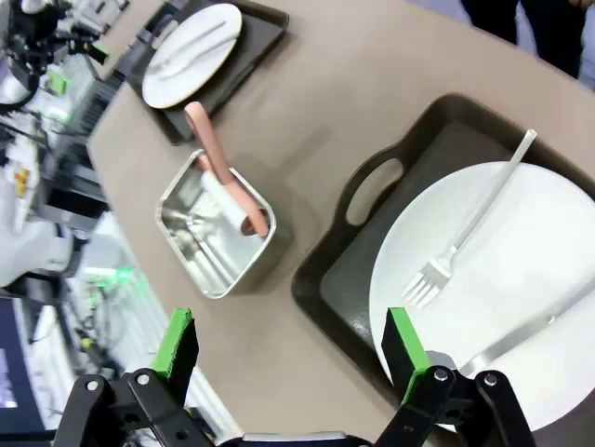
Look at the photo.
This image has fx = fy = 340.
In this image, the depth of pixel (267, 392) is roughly 37.0 centimeters.
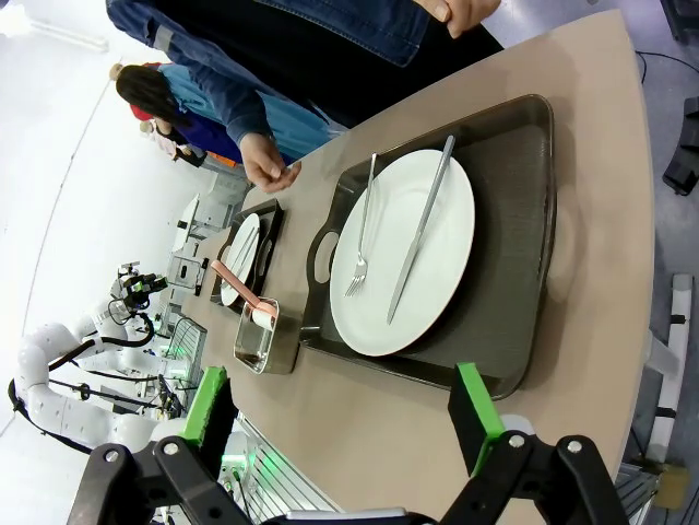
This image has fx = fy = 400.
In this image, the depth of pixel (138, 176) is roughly 460.9 centimeters.
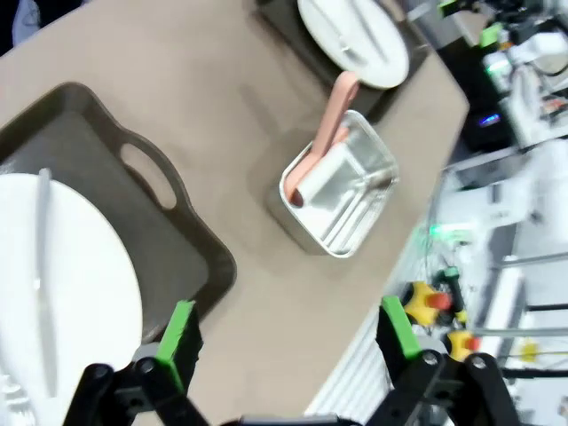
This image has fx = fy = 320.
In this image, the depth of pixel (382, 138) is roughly 52.7 centimeters.
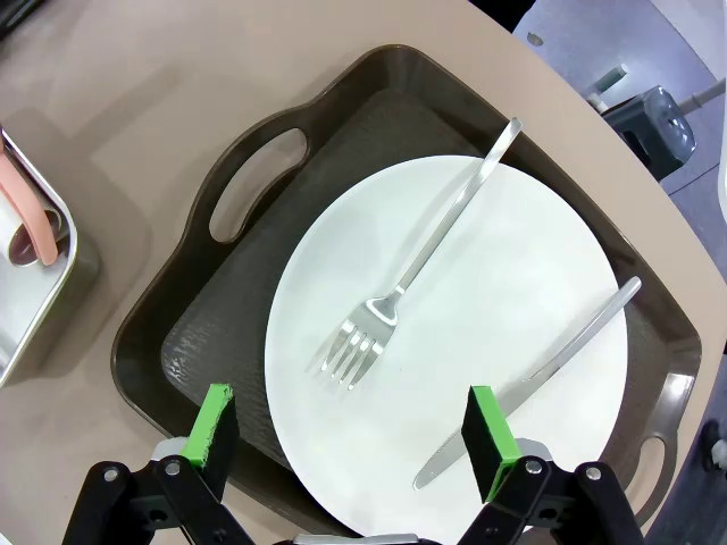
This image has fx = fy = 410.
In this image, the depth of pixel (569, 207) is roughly 26.4 centimeters.
